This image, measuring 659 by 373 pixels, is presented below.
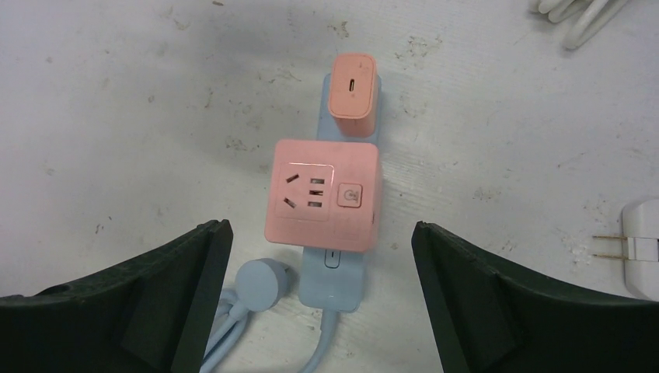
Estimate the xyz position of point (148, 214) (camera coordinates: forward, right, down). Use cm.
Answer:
(30.2, -16.1, 2.5)

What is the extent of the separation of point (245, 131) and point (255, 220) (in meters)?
0.078

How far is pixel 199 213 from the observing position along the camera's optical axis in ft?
0.958

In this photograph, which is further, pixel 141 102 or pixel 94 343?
pixel 141 102

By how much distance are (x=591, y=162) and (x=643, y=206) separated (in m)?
0.041

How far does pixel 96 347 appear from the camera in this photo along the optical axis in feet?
0.209

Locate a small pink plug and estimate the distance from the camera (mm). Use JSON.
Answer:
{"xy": [353, 95], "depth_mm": 205}

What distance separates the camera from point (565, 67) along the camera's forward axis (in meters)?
0.248

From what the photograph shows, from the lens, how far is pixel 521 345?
69 mm

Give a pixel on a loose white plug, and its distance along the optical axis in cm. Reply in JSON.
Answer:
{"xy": [641, 245], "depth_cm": 21.2}

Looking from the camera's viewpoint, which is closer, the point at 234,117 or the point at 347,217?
the point at 347,217

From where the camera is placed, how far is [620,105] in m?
0.237

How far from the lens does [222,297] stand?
0.257m

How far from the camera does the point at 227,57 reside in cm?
30.7

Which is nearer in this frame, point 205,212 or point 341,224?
point 341,224

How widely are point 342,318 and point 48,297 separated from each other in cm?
21.7

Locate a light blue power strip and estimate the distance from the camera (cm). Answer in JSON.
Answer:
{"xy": [343, 286], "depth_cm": 23.3}

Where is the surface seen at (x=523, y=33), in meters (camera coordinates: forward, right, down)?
(0.258, 0.152, -0.118)

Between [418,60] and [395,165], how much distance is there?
89 mm

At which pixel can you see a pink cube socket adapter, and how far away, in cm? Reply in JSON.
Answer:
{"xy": [322, 203], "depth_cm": 18.2}

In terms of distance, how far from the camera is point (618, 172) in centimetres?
23.2
